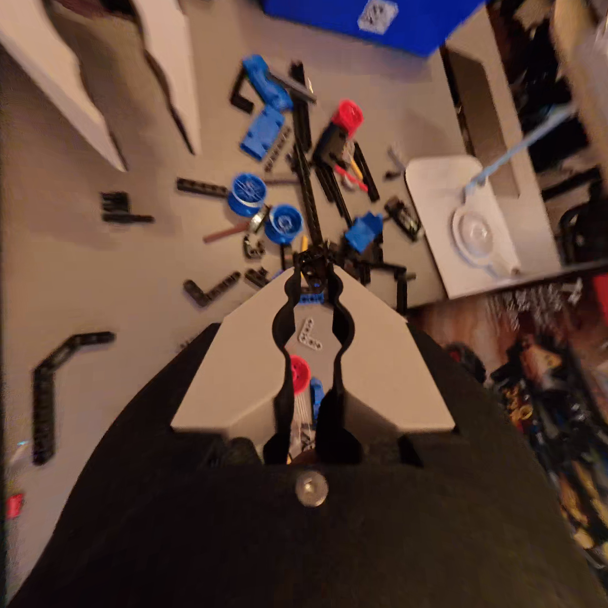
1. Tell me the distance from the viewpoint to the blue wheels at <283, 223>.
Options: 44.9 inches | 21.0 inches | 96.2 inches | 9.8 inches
9.8 inches
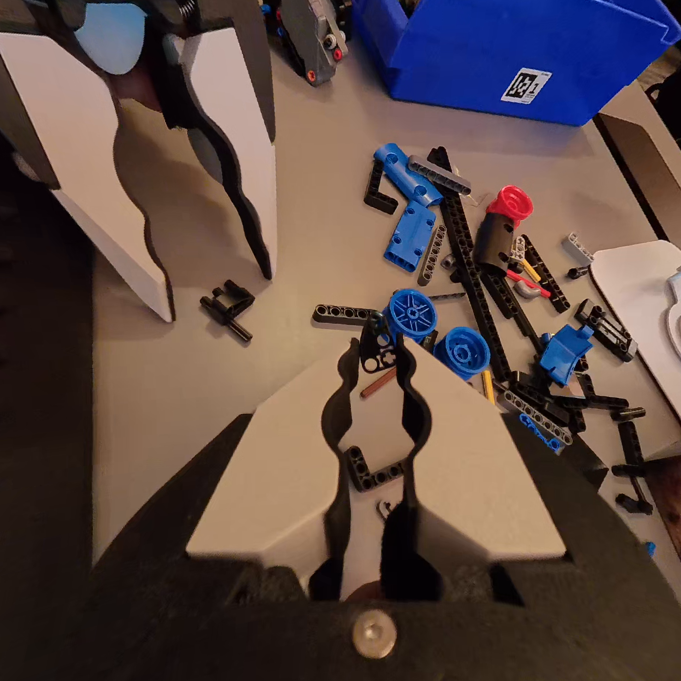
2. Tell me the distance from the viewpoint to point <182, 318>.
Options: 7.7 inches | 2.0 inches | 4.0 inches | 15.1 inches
7.7 inches
